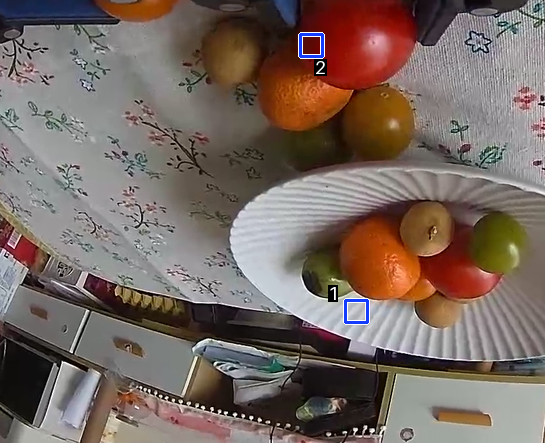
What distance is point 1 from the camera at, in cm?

Point 1 sits about 31.5 cm away.

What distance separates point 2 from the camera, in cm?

About 14.0 cm from the camera.

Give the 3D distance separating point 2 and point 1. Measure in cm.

Approximately 21.1 cm.

